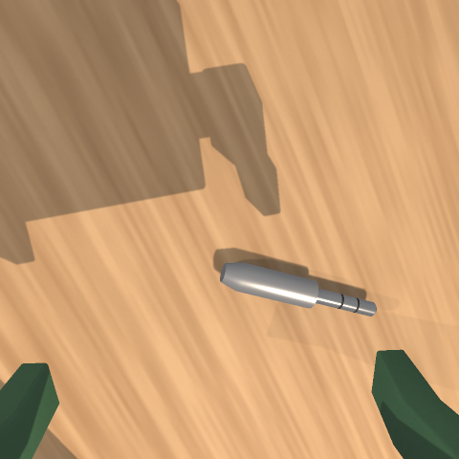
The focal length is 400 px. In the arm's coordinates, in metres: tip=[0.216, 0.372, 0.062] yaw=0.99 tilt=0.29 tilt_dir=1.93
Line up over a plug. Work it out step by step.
Plug: at (288, 289)
Where the gripper would land: (196, 304)
Offset right in the picture ~ 0.036 m
Offset up in the picture ~ 0.007 m
Picture right, in the arm's axes = (cos(yaw), sin(yaw)) = (cos(0.99), sin(0.99)) = (0.549, 0.836)
Picture up, in the arm's axes = (-sin(yaw), cos(yaw)) = (-0.836, 0.549)
Move = offset right * picture right + offset up * picture up = 0.036 * (0.549, 0.836) + 0.007 * (-0.836, 0.549) = (0.014, 0.034) m
New position = tip + move = (0.216, 0.372) + (0.014, 0.034) = (0.230, 0.406) m
Distance to move = sqrt(0.014**2 + 0.034**2) = 0.037 m
Lined up to begin with (within 0.02 m)? 0.037 >= 0.02, so no
